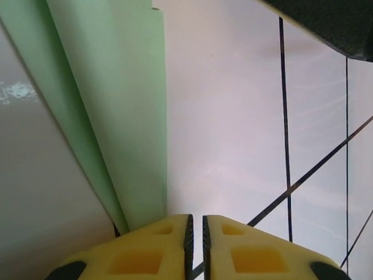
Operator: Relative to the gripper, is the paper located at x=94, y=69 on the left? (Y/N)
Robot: Y
